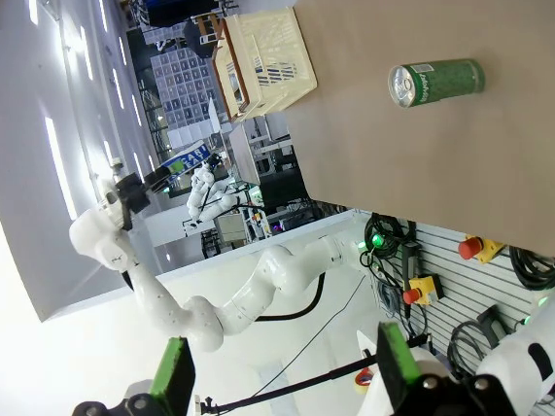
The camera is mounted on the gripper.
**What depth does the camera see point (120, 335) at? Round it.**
5 ft

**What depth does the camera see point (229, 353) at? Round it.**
5 ft

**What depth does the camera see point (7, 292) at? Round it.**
5 ft

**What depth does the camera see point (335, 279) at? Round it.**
5 ft

